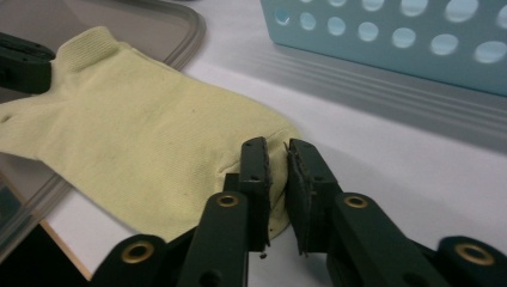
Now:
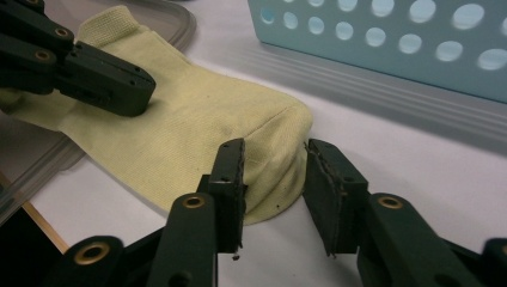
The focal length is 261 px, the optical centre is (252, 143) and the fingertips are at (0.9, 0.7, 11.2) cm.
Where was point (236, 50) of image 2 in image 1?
[248, 53]
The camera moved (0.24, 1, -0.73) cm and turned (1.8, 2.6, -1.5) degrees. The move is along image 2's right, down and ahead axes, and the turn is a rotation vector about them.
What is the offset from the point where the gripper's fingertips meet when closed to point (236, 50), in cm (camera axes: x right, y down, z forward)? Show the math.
In image 1: (248, 53)
Lens distortion: small
With the camera's turn undone = (248, 53) rotated by (-1.8, -2.6, 1.5) degrees = (238, 62)
Parallax in y = 62 - 50 = 12 px
Pixels from centre = 62 - 143 = -81 px
Depth = (focal length * move down - pixels from centre * move ahead) / parallax = (261 * 1 - (-81) * (-0.73)) / 12 = (261 - 59.13) / 12 = 201.87 / 12 = 16.8 cm
Right of the camera = (x - centre x) * depth / focal length = (236 - 252) * 16.8 / 261 = -1.0 cm
Down from the camera = (y - centre y) * depth / focal length = (50 - 143) * 16.8 / 261 = -6.0 cm
Offset = (right, down, depth) - fingertips = (-1.0, -6.0, 16.8) - (0.9, 0.7, 11.2) = (-1.9, -6.7, 5.6) cm
Between the fingers? no
